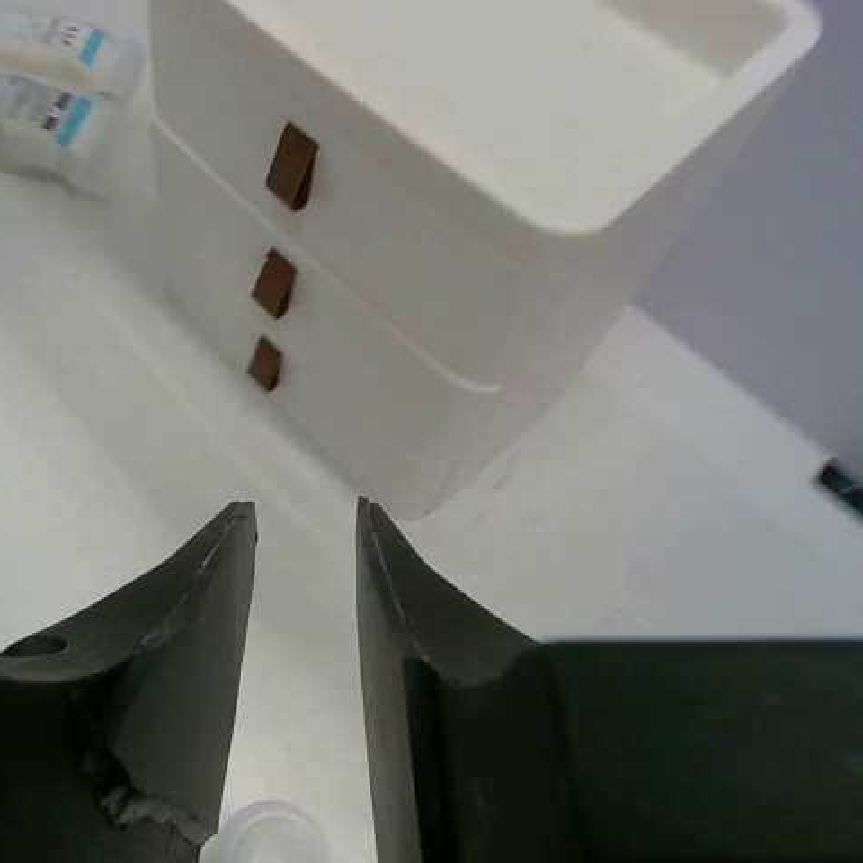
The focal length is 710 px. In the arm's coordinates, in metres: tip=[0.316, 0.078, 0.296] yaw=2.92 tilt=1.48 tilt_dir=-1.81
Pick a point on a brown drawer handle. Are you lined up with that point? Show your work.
Brown drawer handle: pixel (292, 169)
Going straight down, the gripper lands at: (240, 755)
Error right in the image ≈ -0.004 m
Error up in the image ≈ 0.218 m
Image right, in the arm's axes = (cos(yaw), sin(yaw)) = (cos(2.92), sin(2.92)) = (-0.976, 0.220)
Image up, in the arm's axes = (-sin(yaw), cos(yaw)) = (-0.220, -0.976)
Move = error right × image right + error up × image up = -0.004 × (-0.976, 0.220) + 0.218 × (-0.220, -0.976) = (-0.044, -0.214) m
New position = tip + move = (0.316, 0.078) + (-0.044, -0.214) = (0.272, -0.136) m
Length of the move = √((-0.044)² + (-0.214)²) = 0.218 m
Lined up (within 0.02 m)? 0.218 ≥ 0.02, so no
